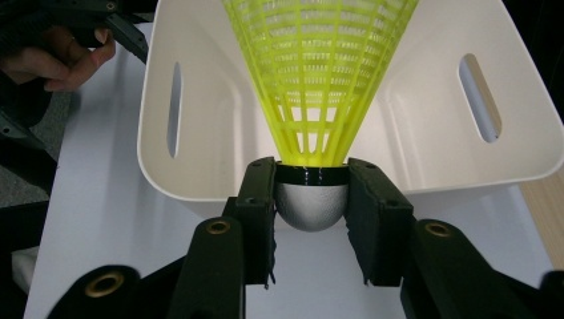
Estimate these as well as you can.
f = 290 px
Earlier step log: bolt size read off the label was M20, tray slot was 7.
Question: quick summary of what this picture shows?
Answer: A black gripper holds a neon yellow shuttlecock by its base over a white bin with slot handles, with part of a person's hand visible at the upper left.

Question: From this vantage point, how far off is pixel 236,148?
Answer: 12.6 inches, roughly.

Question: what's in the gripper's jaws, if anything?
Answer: It's holding a yellow-green shuttlecock by its silver-grey base.

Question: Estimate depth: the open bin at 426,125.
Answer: It's about 12.1 inches away.

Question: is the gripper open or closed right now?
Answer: closed on an object

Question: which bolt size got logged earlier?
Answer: The logged bolt size was M20.

